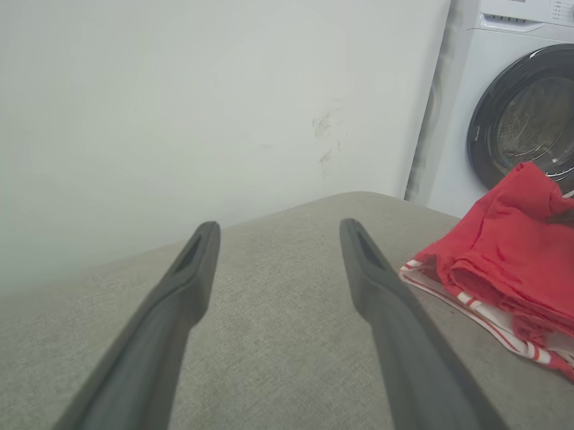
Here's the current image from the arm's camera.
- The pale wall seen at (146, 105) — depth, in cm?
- 45.8 centimeters
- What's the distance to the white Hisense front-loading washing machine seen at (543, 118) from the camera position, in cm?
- 100.6 centimeters
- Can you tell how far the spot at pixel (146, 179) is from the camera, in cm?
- 49.4 centimeters
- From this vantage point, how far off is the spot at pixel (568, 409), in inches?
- 7.9 inches
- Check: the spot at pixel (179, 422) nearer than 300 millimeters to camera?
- yes
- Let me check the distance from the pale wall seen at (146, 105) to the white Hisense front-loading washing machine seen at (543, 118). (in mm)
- 1251 millimeters
